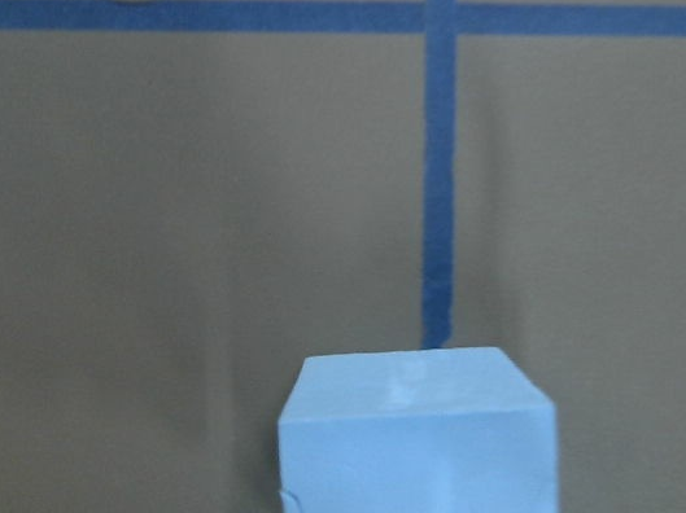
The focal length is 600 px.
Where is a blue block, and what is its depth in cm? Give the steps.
Position in the image: (444, 429)
Edges: (279, 430), (555, 430)
Apparent size = 555 - 279 = 276 px
Actual size ≈ 6.0 cm
Depth = focal length * actual size / apparent size = 600 * 6.0 / 276 = 13.0 cm
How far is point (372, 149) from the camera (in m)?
0.19
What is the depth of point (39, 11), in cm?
18.6
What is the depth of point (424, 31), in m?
0.19
